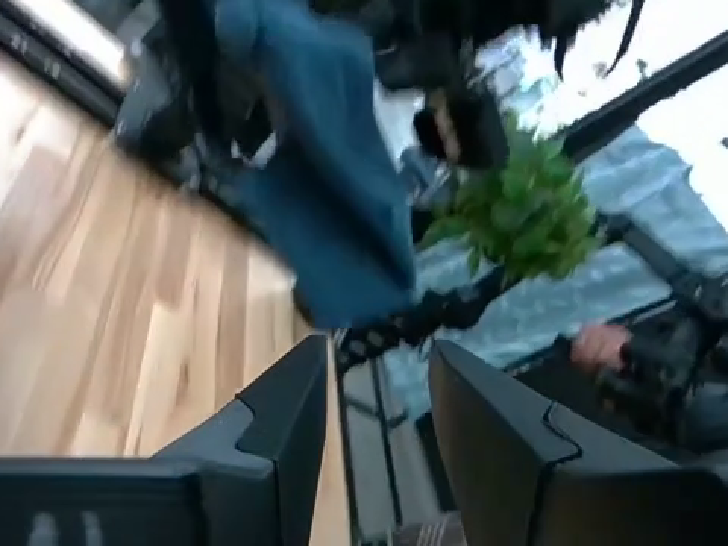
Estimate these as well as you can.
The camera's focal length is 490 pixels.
Looking through the camera, the spot at column 598, row 138 is about 67.7 centimeters away.
The spot at column 61, row 226 sits 46.4 centimeters from the camera.
Comparing how far the spot at column 501, row 29 and the spot at column 20, row 35 are from the camera, the nearer is the spot at column 501, row 29.
The estimated depth of the spot at column 301, row 235 from the camera is 19.4 centimeters.
From the viewpoint of this photo, the spot at column 282, row 436 is 6.2 centimeters away.
Seen from the camera, the spot at column 463, row 461 lies at a depth of 8.8 centimeters.
